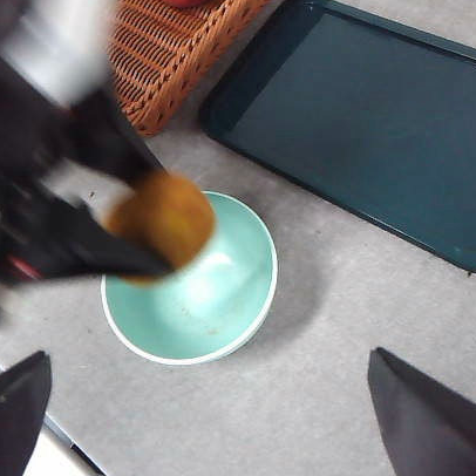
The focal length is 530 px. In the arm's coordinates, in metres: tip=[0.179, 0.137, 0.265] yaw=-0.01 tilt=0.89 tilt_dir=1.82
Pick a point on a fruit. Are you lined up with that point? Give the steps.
Fruit: pixel (163, 219)
Going straight down, the gripper lands at: (322, 462)
Offset right in the picture ≈ -0.057 m
Offset up in the picture ≈ 0.102 m
Picture right, in the arm's axes = (cos(yaw), sin(yaw)) = (cos(-0.01), sin(-0.01)) = (1.000, -0.010)
Picture up, in the arm's axes = (-sin(yaw), cos(yaw)) = (0.010, 1.000)
Move = offset right × picture right + offset up × picture up = -0.057 × (1.000, -0.010) + 0.102 × (0.010, 1.000) = (-0.056, 0.103) m
Goal = tip + move = (0.179, 0.137) + (-0.056, 0.103) = (0.123, 0.240) m
Distance to move = √((-0.056)² + 0.103²) = 0.117 m
Lined up (within 0.02 m)? 0.117 ≥ 0.02, so no
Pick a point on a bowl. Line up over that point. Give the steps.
Bowl: pixel (230, 300)
Going straight down, the gripper lands at: (322, 462)
Offset right in the picture ≈ -0.056 m
Offset up in the picture ≈ 0.109 m
Picture right, in the arm's axes = (cos(yaw), sin(yaw)) = (cos(-0.01), sin(-0.01)) = (1.000, -0.010)
Picture up, in the arm's axes = (-sin(yaw), cos(yaw)) = (0.010, 1.000)
Move = offset right × picture right + offset up × picture up = -0.056 × (1.000, -0.010) + 0.109 × (0.010, 1.000) = (-0.055, 0.110) m
Goal = tip + move = (0.179, 0.137) + (-0.055, 0.110) = (0.124, 0.247) m
Distance to move = √((-0.055)² + 0.110²) = 0.123 m
Lined up to begin with (within 0.02 m)? 0.123 ≥ 0.02, so no
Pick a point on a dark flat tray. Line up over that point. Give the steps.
Dark flat tray: pixel (388, 124)
Going straight down, the gripper lands at: (322, 462)
Offset right in the picture ≈ 0.073 m
Offset up in the picture ≈ 0.238 m
Picture right, in the arm's axes = (cos(yaw), sin(yaw)) = (cos(-0.01), sin(-0.01)) = (1.000, -0.010)
Picture up, in the arm's axes = (-sin(yaw), cos(yaw)) = (0.010, 1.000)
Move = offset right × picture right + offset up × picture up = 0.073 × (1.000, -0.010) + 0.238 × (0.010, 1.000) = (0.075, 0.237) m
Goal = tip + move = (0.179, 0.137) + (0.075, 0.237) = (0.254, 0.374) m
Distance to move = √(0.075² + 0.237²) = 0.249 m
Lined up to begin with (within 0.02 m)? 0.249 ≥ 0.02, so no
